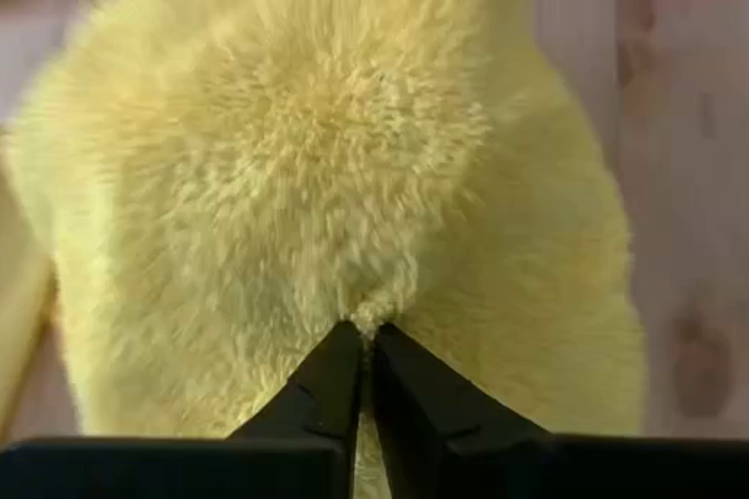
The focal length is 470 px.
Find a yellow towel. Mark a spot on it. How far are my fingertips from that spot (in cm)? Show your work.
Where the fingertips would meet: pixel (369, 347), depth ~ 11.0 cm
Yellow towel: pixel (301, 164), depth ~ 10.1 cm
Forward = object depth - fingertip depth = 10.1 - 11.0 = -0.9 cm
Right of the fingertips ~ -1.5 cm
Down from the fingertips ~ -4.1 cm
Straight-line distance = sqrt(forward**2 + right**2 + down**2) = sqrt((-0.9)**2 + (-1.5)**2 + (-4.1)**2) = 4.5 cm
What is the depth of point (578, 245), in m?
0.107
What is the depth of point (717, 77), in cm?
15.7
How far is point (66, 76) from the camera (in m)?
0.119
